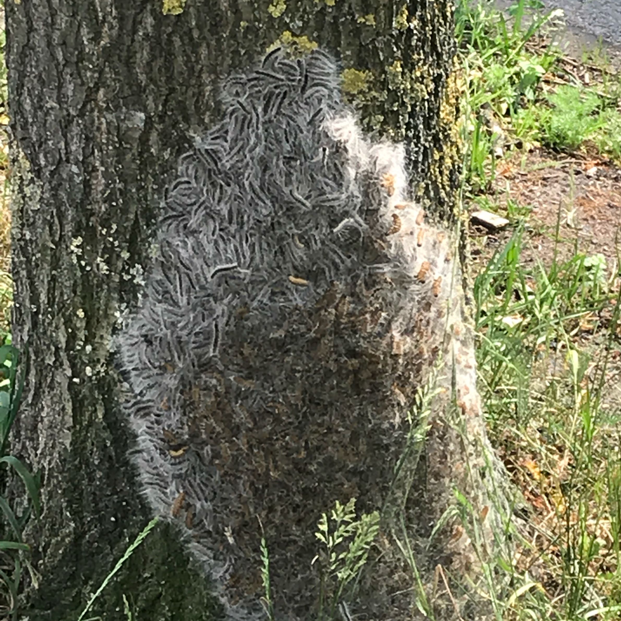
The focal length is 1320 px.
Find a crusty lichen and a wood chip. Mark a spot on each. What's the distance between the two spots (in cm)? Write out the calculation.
Crusty lichen: pixel (294, 44), depth ~ 88.1 cm
Wood chip: pixel (489, 220), depth ~ 165.9 cm
Offset in the image plane ~ 24.5 cm
Depth offset = 165.9 - 88.1 = 77.8 cm
Total distance = sqrt(offset in the image plane**2 + depth offset**2) = sqrt(24.5**2 + 77.8**2) = 81.6 cm
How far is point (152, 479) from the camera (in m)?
0.976
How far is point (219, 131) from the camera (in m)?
0.895
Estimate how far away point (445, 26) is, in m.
0.956
